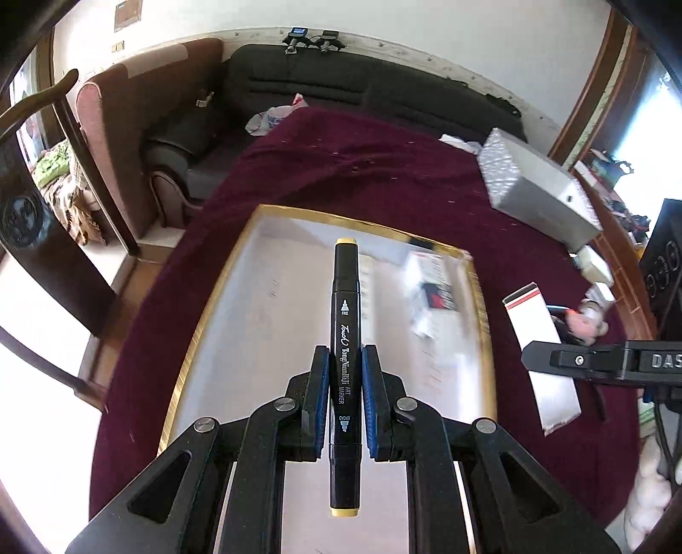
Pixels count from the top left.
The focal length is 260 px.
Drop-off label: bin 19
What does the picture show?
A robot-style gripper holds a black marker over a gold-rimmed tray on a cloth-covered table in a room with a sofa.
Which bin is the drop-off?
Bin 19
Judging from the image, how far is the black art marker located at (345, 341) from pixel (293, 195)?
Best guess: 238 mm.
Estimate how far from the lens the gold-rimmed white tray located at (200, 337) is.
Around 158 mm.
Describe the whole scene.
A black gripper holds a dark marker upright above a white tray with a gold rim, which sits on a table covered in maroon cloth. A silvery box, a white and red packet and other small items lie on the table to the right. Behind it is a dark sofa against a pale wall, with a wooden chair at the left.
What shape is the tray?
The tray is rectangular with rounded corners.
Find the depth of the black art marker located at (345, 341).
111 mm, roughly.
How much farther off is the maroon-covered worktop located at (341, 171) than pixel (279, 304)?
Close to 119 mm.
